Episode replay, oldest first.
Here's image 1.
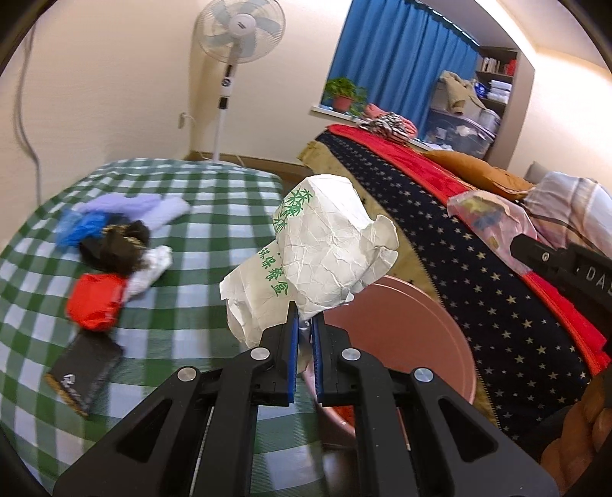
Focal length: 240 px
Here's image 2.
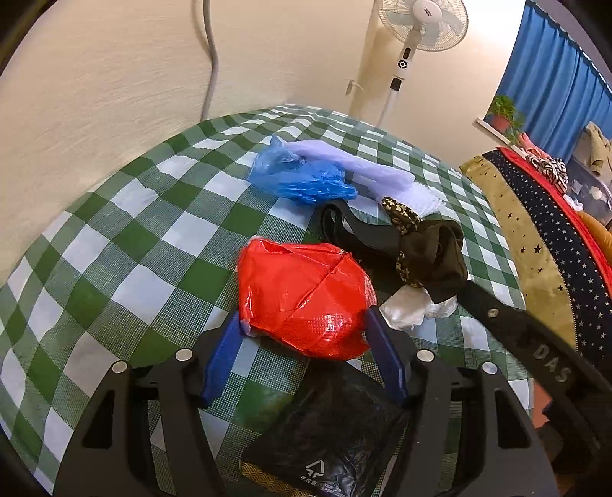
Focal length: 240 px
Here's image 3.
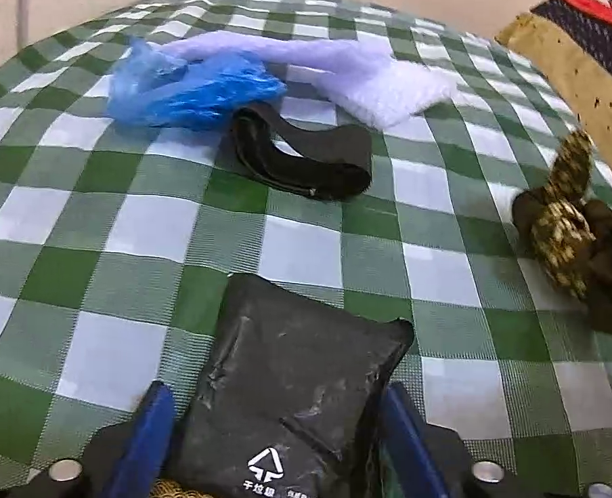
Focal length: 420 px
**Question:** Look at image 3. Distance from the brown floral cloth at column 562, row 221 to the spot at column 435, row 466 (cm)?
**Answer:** 13.0 cm

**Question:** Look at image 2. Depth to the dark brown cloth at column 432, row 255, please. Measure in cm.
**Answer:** 12.2 cm

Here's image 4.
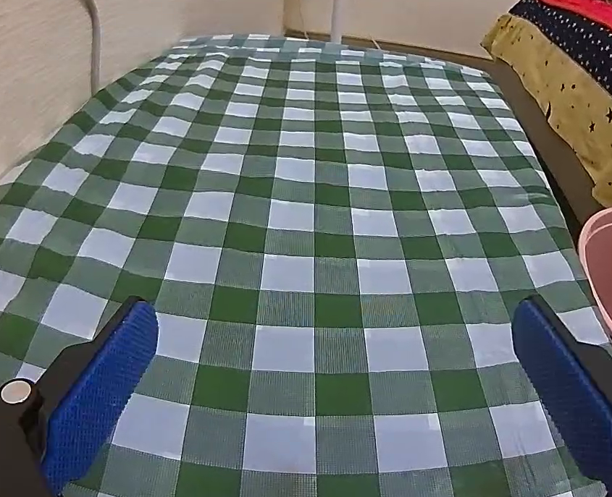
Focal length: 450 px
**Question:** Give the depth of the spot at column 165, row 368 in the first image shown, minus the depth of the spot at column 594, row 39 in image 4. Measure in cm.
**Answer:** -47.5 cm

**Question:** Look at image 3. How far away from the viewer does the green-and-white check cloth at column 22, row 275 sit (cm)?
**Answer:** 13.2 cm

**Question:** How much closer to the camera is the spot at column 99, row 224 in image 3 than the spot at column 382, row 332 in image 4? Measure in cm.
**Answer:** 9.7 cm

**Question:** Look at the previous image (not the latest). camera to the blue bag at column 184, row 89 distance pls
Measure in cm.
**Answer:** 18.5 cm

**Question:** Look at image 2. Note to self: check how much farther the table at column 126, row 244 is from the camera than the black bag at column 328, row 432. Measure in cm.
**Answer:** 3.4 cm

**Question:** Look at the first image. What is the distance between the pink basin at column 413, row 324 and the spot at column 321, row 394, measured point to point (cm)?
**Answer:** 32.8 cm

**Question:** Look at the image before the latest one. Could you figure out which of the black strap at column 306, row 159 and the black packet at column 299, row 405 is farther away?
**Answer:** The black strap

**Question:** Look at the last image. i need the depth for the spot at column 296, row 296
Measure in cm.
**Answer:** 27.1 cm

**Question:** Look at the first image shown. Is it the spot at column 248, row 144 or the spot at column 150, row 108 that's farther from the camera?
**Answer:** The spot at column 248, row 144

